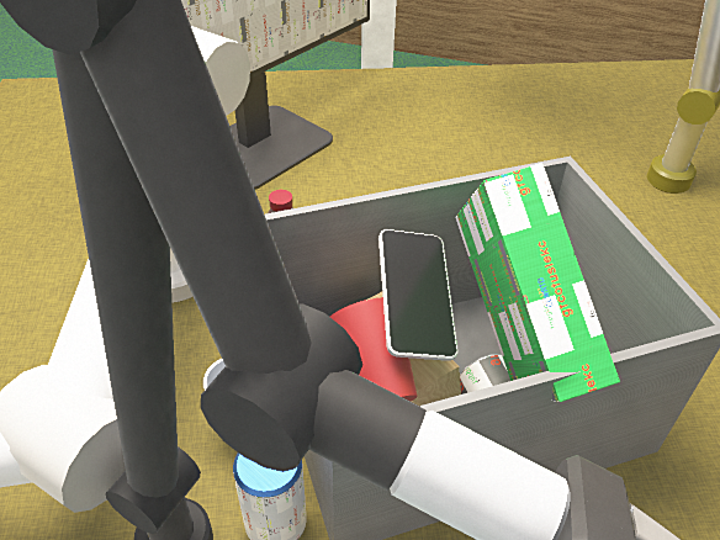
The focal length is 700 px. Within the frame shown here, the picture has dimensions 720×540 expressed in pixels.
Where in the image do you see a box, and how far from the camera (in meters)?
(534, 284), 0.638 meters

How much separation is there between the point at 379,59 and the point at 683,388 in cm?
182.4

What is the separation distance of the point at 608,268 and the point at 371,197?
293 millimetres

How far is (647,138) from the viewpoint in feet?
4.25

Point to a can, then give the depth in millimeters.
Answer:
[270,503], 655 millimeters

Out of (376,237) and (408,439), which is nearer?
(408,439)

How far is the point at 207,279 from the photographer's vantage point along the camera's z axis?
1.002 feet

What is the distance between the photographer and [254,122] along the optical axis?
3.980 ft

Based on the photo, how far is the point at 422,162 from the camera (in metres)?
1.23

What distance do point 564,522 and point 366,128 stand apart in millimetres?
1053

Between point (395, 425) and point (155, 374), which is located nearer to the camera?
point (395, 425)

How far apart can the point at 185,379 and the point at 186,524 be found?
0.773ft

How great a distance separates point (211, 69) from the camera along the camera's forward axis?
0.84 m

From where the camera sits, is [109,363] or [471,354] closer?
[109,363]

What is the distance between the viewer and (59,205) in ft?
3.69

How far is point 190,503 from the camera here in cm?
72.8

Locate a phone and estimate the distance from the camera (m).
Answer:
(417, 296), 0.752 m

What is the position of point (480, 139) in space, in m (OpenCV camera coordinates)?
(0.221, -0.240, 1.282)

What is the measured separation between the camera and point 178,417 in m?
0.84

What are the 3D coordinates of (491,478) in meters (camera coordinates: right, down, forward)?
(0.062, 0.098, 0.325)
